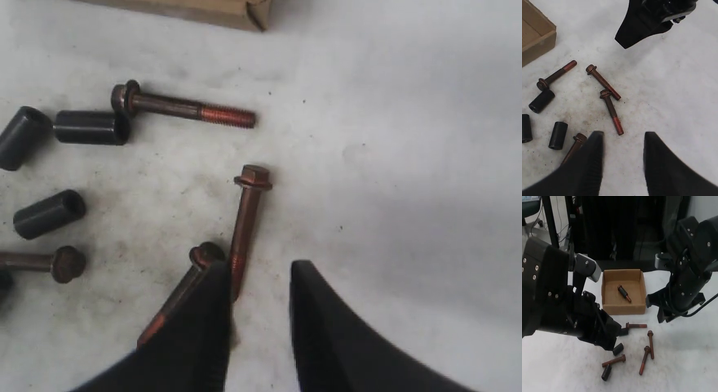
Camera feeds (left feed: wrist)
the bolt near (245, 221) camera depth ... 207 millimeters
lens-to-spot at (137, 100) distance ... 208 millimeters
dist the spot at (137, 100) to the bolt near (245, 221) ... 84 millimeters
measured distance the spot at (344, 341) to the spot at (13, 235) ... 233 millimeters
